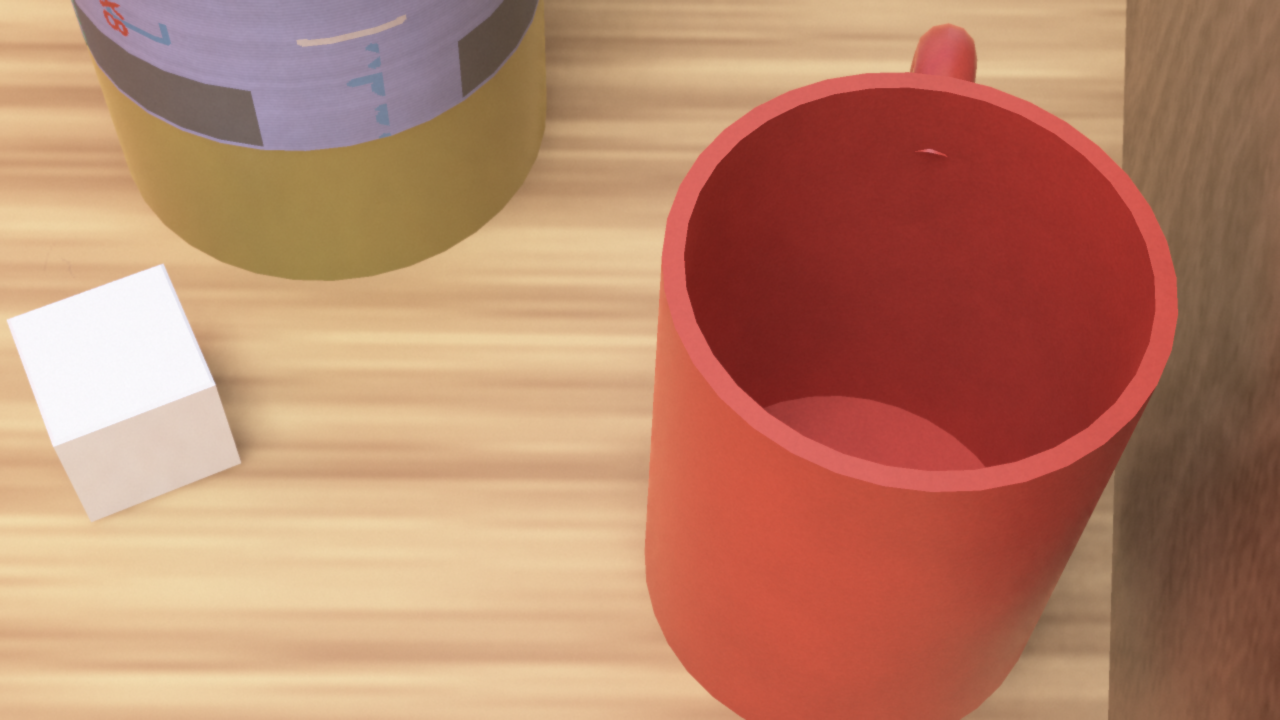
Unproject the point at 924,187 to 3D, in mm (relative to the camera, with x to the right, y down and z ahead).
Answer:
(45, -27, 281)

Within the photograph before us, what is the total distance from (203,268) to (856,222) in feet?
0.447

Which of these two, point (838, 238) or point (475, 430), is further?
point (475, 430)

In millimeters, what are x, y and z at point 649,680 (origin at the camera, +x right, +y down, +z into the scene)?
(2, 55, 307)

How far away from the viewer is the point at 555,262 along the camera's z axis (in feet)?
1.163

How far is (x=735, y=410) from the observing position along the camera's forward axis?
23.1 cm

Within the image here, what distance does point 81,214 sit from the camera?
1.175 ft

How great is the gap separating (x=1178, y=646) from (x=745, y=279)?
0.088m

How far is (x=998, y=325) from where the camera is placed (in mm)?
298

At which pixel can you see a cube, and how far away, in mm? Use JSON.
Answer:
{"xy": [124, 392], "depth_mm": 303}

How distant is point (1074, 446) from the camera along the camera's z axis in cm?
23.0

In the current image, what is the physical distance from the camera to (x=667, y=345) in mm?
247

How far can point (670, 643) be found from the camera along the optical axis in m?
0.309

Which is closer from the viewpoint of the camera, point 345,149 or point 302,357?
point 345,149

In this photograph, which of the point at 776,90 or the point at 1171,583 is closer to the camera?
the point at 1171,583

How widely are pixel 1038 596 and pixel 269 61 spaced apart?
15.2 cm

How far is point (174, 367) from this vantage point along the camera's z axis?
0.306 metres

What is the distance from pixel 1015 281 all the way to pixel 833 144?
0.040 meters
